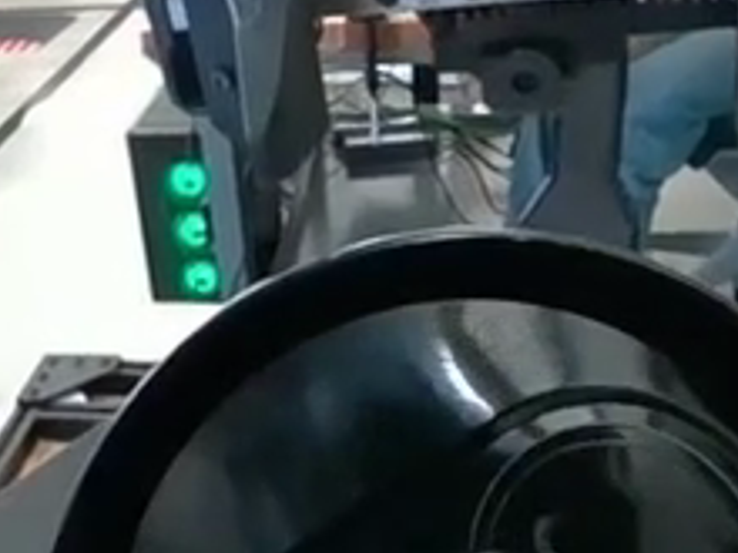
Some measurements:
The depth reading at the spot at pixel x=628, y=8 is 258 millimetres.
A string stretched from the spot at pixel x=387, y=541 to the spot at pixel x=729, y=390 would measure 26 millimetres.
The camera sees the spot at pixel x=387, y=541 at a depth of 76 millimetres.
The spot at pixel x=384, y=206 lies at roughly 2837 millimetres from the camera.
